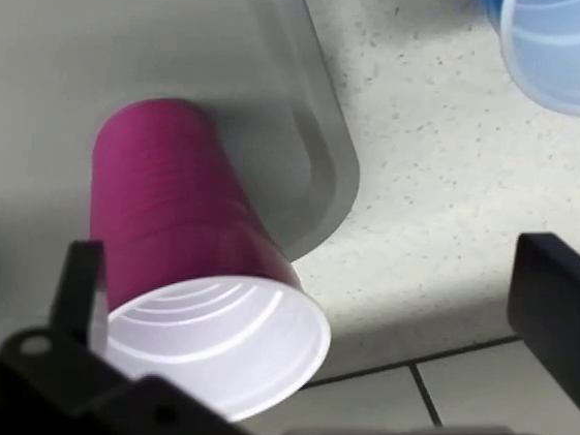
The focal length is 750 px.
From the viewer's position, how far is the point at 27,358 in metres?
0.10

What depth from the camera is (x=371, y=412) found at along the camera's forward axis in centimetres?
52.1

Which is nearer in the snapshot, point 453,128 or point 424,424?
point 453,128

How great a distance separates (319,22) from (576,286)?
0.681ft

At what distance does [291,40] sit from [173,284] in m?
0.12

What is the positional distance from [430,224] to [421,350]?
0.13 m

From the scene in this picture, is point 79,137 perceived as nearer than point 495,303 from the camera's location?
Yes

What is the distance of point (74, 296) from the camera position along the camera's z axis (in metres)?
0.13

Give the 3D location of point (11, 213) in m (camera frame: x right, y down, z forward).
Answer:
(-0.134, -0.002, 0.351)

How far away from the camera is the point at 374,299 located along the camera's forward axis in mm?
480

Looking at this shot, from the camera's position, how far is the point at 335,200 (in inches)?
15.09

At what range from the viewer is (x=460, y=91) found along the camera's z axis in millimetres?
375

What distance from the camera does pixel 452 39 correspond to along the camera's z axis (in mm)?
352

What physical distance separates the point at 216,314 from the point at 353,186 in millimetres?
106

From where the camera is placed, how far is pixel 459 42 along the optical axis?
1.162 feet

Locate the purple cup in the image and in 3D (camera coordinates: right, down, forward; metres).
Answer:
(172, 192), at (-0.043, -0.009, 0.274)

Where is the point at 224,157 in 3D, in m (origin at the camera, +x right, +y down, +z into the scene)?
(-0.028, -0.026, 0.326)

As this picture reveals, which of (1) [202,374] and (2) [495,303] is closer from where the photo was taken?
(1) [202,374]
